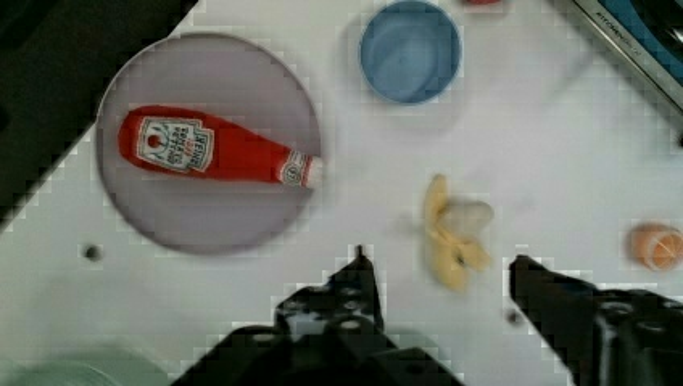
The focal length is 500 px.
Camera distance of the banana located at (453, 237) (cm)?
55.3 cm
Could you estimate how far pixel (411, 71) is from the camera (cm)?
54.9 cm
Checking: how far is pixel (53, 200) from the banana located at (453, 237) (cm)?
44.2 cm
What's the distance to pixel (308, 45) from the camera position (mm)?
557 mm
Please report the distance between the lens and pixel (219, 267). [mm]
552 mm
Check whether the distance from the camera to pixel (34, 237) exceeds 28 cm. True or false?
true
